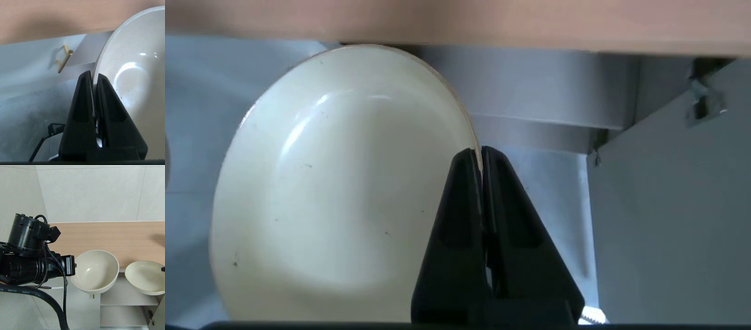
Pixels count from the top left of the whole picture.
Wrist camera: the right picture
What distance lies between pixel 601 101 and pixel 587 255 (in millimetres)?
531

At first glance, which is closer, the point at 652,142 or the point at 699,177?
the point at 699,177

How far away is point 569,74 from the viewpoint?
565mm

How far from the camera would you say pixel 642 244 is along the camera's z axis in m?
0.464

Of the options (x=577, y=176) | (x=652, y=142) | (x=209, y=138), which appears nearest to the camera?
(x=652, y=142)

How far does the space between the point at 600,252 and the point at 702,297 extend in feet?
1.444

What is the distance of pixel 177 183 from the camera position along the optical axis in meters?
0.561

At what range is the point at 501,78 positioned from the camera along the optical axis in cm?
59.3

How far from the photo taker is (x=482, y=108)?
59.5cm

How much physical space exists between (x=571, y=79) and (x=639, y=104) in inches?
4.89

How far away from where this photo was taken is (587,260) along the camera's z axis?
88.9 cm

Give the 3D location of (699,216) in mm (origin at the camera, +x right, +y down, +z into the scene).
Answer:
(248, 55, 306)

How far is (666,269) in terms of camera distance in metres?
0.384

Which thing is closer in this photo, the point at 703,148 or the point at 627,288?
the point at 703,148

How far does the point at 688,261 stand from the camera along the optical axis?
0.331 metres

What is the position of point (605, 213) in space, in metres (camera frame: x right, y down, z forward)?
(0.327, 0.112, 0.666)

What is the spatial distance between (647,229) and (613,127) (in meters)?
0.189

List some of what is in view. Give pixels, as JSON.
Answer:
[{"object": "shallow cream dish", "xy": [338, 183]}]
